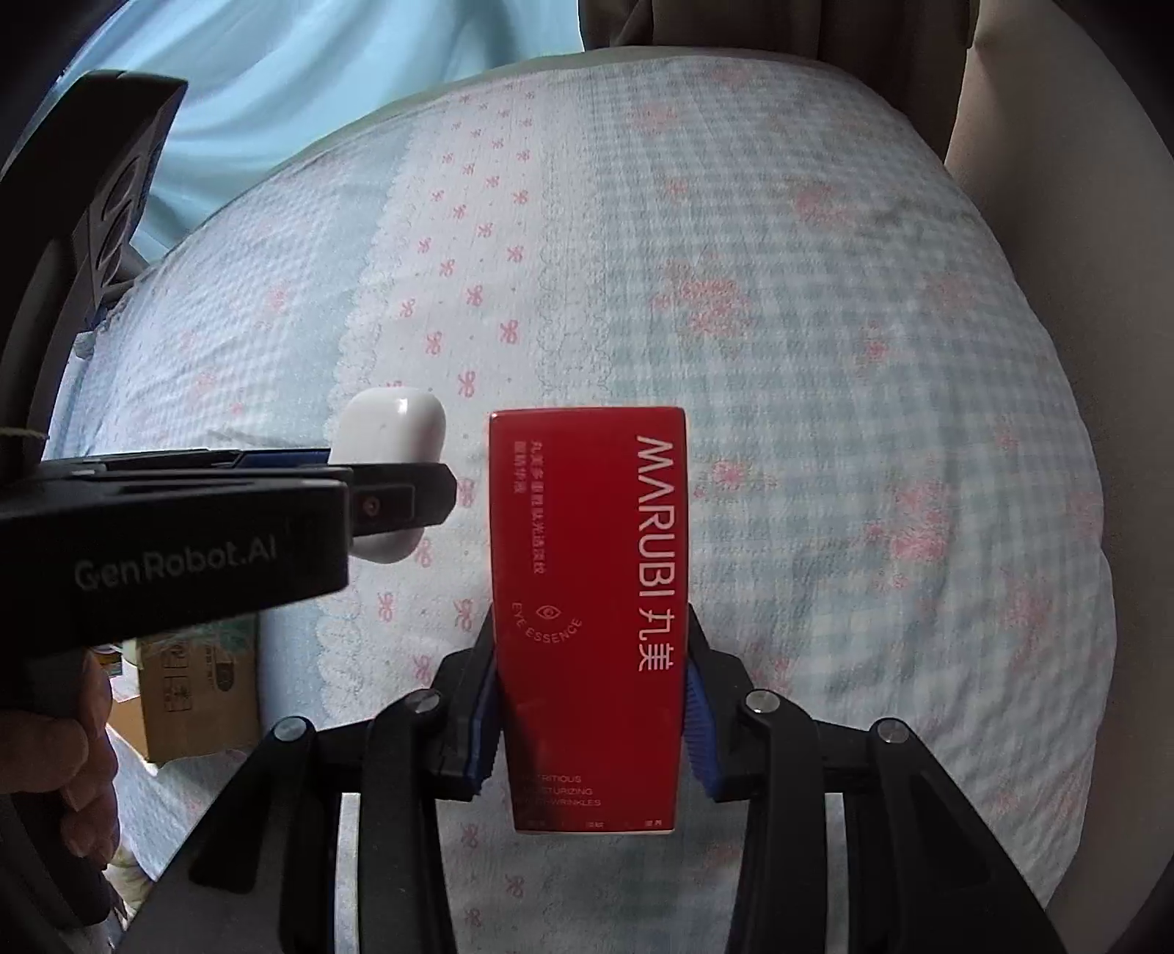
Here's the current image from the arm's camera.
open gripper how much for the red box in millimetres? 41
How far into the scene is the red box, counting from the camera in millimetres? 92
